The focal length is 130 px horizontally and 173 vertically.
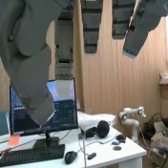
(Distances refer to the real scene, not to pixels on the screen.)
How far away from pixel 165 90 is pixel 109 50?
1.481 m

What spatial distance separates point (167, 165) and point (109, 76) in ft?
4.989

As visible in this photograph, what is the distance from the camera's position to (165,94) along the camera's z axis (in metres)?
2.949

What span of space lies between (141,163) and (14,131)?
3.144 feet

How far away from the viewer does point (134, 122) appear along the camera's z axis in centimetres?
254.3

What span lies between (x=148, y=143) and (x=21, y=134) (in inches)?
100.12

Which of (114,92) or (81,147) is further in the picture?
(114,92)

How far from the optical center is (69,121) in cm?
107.0

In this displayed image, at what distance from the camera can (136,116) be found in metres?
2.916

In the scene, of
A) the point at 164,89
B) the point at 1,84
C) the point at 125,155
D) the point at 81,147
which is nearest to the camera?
the point at 125,155

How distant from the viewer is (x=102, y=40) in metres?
2.746

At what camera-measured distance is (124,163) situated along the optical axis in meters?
0.810

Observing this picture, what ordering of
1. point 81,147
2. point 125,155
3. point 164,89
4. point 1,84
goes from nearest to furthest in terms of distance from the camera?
point 125,155, point 81,147, point 1,84, point 164,89

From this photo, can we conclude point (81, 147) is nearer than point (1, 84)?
Yes

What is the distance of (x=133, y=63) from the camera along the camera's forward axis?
2.934 meters

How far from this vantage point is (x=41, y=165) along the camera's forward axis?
79.0cm

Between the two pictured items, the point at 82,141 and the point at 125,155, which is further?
the point at 82,141

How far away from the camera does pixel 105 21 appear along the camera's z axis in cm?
276.9

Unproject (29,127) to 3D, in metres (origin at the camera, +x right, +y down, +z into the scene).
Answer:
(-0.439, 0.267, 1.051)

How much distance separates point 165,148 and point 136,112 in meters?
0.854

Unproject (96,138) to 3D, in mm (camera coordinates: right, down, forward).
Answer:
(107, 339, 1081)

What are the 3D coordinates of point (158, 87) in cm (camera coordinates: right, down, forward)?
(174.2, 6.0, 307.0)

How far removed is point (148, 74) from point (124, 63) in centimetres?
64.3
